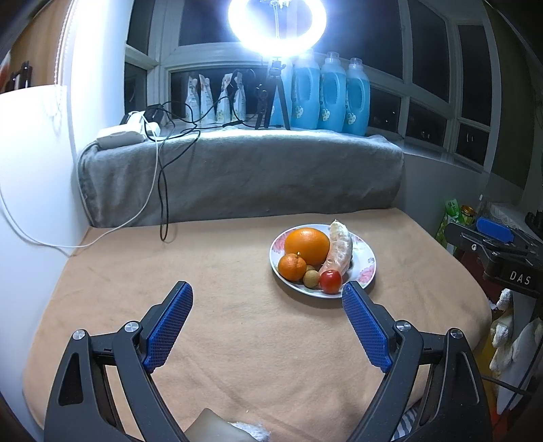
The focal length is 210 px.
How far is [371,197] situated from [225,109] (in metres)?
0.67

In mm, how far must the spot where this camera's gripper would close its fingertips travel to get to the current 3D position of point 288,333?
151

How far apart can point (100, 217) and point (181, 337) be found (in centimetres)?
38.8

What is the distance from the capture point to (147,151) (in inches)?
14.02

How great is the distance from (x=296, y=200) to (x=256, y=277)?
22.6 cm

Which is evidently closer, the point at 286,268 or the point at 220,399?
the point at 220,399

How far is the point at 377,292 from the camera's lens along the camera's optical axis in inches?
11.37

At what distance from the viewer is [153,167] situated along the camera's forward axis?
1.237ft

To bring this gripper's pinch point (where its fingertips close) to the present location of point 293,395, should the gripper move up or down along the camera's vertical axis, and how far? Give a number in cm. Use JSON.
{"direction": "down", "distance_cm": 14.4}

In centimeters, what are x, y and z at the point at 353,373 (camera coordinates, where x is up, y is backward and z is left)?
(-17.0, -18.2, -9.9)

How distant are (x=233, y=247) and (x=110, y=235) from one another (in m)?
0.31

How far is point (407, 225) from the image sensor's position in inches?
17.95

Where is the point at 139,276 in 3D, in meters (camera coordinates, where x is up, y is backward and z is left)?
(-0.087, -0.305, 0.221)

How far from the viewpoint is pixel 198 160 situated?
1.286 feet

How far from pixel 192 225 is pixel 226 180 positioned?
4.92 inches

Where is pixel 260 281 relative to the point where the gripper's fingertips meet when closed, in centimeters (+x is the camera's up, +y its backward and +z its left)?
(-5.2, -19.0, 1.2)

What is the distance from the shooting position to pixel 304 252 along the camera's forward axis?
31.5 cm

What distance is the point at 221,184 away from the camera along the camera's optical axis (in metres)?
0.43

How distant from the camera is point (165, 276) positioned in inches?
12.32

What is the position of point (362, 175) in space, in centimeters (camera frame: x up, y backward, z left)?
(12.3, -46.9, -23.4)

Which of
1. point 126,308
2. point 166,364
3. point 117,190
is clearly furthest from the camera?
point 117,190

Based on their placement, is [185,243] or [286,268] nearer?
[286,268]

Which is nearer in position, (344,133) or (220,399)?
(220,399)

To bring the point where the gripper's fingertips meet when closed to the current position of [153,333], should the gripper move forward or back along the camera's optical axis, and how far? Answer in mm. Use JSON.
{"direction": "back", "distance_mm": 64}

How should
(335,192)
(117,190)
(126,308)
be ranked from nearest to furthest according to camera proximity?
(126,308)
(117,190)
(335,192)

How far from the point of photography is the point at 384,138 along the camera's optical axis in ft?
1.63

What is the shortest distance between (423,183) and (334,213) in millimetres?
344
